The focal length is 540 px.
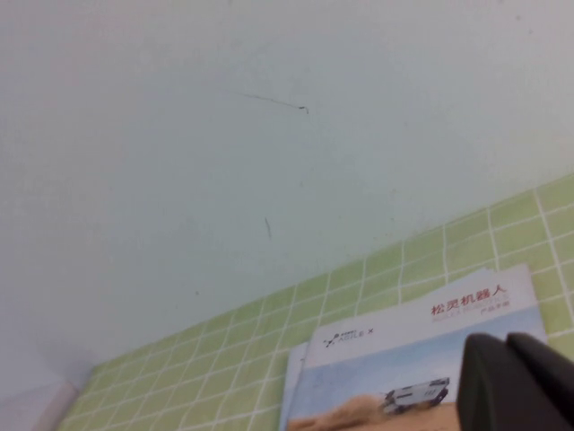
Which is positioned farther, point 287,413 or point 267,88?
point 267,88

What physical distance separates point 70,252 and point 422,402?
0.54m

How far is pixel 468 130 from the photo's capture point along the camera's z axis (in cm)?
56.0

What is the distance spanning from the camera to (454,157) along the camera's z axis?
57.9 cm

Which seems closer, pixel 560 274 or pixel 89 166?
pixel 560 274

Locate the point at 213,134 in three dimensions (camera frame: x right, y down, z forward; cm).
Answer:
(-8.1, -10.6, 62.0)

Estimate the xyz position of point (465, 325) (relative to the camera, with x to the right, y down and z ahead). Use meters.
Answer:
(0.151, 0.082, 0.457)

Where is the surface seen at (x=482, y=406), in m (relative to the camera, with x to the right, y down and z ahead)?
(0.036, 0.033, 0.100)

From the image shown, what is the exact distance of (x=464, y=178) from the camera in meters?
0.59

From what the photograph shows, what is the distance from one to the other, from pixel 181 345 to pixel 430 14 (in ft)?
1.70

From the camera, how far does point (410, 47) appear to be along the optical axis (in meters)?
0.53

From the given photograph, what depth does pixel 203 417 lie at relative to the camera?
0.57 m

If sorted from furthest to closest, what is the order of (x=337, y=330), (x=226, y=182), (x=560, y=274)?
(x=226, y=182)
(x=337, y=330)
(x=560, y=274)

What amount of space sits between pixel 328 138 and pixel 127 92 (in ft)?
0.76

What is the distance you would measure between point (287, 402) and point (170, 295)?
1.042 ft

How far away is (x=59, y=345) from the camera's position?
858mm

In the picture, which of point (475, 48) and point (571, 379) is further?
point (475, 48)

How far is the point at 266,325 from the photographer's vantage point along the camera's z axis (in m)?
0.66

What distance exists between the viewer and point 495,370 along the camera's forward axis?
0.321 ft

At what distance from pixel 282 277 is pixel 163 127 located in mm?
241

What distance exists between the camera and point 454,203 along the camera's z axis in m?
0.61

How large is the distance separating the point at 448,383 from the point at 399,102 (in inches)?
11.27

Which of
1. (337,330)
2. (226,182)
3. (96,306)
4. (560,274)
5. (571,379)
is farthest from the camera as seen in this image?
(96,306)
